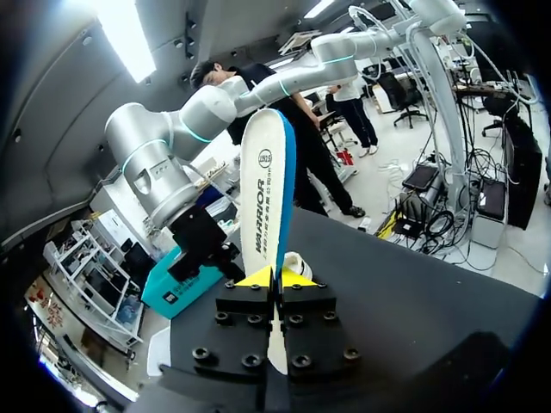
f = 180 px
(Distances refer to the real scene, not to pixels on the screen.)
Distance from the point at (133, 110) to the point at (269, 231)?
324 mm
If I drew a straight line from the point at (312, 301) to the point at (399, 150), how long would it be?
2490 mm
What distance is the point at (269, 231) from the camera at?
115 mm
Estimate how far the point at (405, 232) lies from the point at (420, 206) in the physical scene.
210 mm
